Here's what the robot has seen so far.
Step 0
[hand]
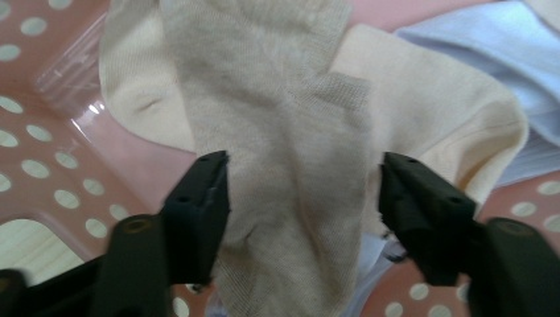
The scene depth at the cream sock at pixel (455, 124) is 11.3cm.
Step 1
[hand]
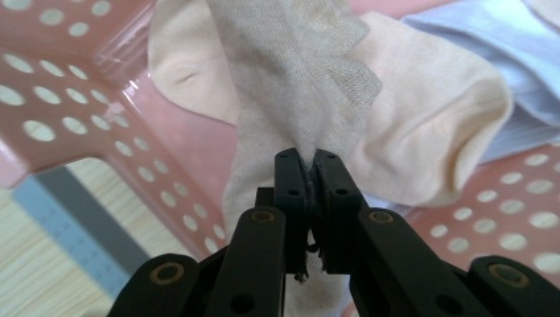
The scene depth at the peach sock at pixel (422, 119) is 13.7cm.
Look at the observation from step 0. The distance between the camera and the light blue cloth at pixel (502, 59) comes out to 10.9cm.
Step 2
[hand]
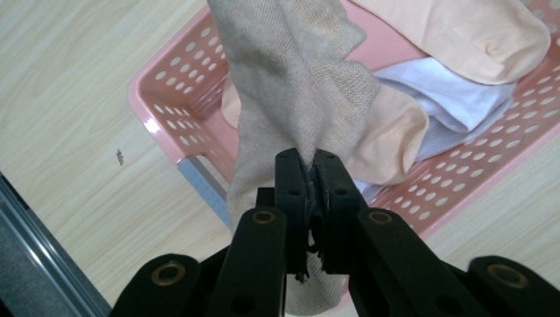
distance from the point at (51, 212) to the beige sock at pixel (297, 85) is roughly 32.4cm
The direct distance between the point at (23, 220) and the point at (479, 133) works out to 131.8cm.
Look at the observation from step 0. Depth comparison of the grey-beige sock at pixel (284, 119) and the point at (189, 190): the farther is the grey-beige sock at pixel (284, 119).
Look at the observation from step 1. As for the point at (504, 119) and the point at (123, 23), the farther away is the point at (123, 23).
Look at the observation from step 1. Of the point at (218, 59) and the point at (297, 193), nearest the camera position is the point at (297, 193).
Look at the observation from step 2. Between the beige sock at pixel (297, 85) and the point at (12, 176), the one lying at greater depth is the point at (12, 176).
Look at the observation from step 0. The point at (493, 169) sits 11.7cm from the camera.
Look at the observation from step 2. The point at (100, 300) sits 100.1cm from the camera.
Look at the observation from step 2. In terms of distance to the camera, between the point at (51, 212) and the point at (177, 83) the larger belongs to the point at (51, 212).
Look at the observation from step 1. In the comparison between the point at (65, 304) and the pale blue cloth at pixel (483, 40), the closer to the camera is the pale blue cloth at pixel (483, 40).
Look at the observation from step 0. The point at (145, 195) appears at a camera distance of 14.4cm.
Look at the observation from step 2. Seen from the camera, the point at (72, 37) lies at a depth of 28.8cm.
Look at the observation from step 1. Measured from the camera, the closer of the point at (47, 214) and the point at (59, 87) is the point at (47, 214).
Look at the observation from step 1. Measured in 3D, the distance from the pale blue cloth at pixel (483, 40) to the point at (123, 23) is 17.5cm.
